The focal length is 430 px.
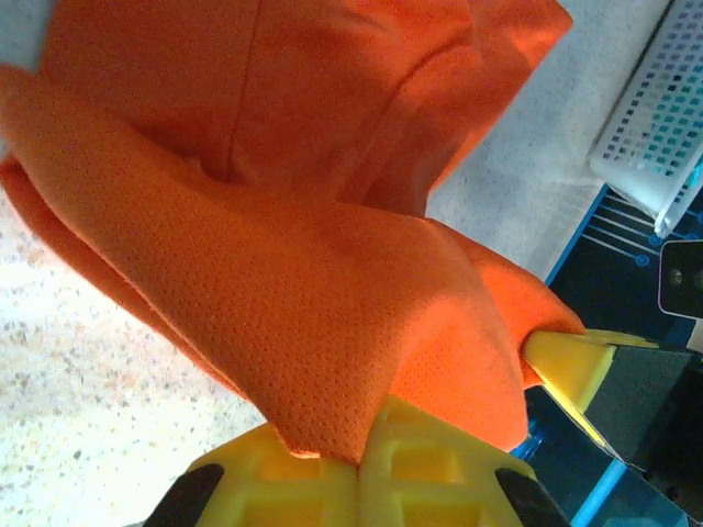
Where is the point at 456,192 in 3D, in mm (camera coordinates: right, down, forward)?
(83, -56, 340)

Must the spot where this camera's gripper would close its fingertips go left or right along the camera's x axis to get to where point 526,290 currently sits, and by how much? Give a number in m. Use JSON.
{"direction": "right", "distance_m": 0.085}

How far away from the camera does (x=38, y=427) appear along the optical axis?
0.18 meters

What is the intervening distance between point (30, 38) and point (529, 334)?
0.23m

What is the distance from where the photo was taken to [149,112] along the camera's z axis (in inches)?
5.77

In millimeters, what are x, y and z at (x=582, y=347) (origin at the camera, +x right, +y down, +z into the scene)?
(111, 41, 203)

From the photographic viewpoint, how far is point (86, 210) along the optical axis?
10.1cm

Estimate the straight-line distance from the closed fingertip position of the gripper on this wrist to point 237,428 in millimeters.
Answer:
221

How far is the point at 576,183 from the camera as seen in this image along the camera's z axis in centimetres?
54.2

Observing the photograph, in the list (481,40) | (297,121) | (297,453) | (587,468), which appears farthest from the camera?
(587,468)

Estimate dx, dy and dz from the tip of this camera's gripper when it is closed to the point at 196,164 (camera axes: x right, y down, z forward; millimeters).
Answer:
(-60, -72, 68)

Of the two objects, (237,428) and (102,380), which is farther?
(237,428)

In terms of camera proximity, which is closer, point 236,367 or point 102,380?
point 236,367

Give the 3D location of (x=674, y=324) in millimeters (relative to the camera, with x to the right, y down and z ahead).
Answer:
(478, 91, 625)

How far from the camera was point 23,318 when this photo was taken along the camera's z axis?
159 mm

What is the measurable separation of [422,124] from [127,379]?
20.6 cm

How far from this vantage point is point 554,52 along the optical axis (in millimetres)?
345

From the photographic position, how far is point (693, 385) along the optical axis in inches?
7.82

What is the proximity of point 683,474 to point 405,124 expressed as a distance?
21.4cm

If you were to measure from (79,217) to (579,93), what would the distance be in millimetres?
458

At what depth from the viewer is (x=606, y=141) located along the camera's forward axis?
1.655 feet

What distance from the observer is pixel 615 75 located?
46.3 centimetres

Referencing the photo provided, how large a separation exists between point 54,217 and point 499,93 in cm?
25.5

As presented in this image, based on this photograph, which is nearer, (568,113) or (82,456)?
(82,456)

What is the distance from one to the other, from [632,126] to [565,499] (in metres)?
0.55

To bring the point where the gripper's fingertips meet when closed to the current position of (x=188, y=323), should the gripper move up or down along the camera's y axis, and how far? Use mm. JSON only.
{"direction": "up", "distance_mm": 22}

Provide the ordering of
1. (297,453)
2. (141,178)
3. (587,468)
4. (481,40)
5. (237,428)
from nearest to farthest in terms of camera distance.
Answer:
(297,453) → (141,178) → (481,40) → (237,428) → (587,468)
